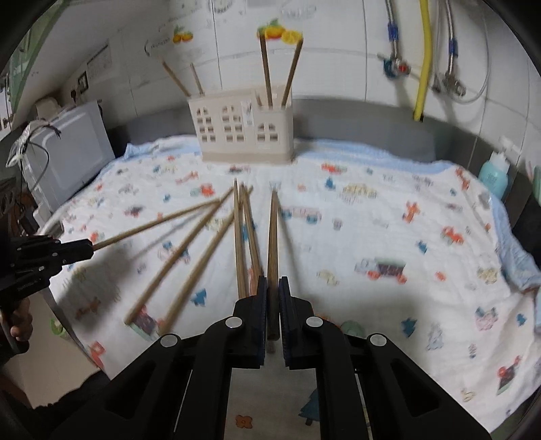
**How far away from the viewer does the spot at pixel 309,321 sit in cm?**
7.8 cm

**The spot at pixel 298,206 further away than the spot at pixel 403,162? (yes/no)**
No

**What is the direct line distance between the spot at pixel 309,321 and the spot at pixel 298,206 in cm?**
20.9 cm

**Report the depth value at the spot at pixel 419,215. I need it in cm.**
24.2 cm

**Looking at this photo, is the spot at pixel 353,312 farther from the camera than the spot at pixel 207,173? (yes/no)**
No

